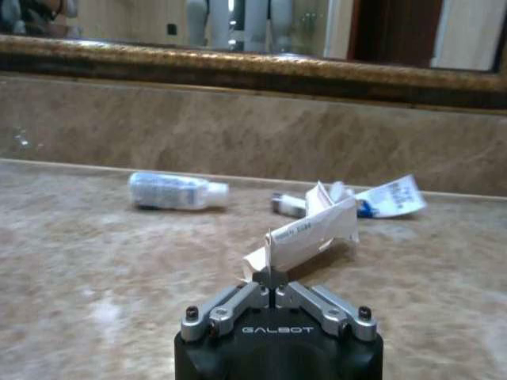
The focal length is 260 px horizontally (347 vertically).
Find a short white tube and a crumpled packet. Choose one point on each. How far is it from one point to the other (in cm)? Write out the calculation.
Short white tube: pixel (176, 191), depth ≈ 36.1 cm
Crumpled packet: pixel (310, 228), depth ≈ 26.3 cm
Gap in the image plane ≈ 17.0 cm
Depth gap = 36.1 - 26.3 = 9.8 cm
Total distance = sqrt(gap in the image plane^2 + depth gap^2) = sqrt(17.0^2 + 9.8^2) = 19.6 cm
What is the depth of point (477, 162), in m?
0.512
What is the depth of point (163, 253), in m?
0.285
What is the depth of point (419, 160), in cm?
51.2
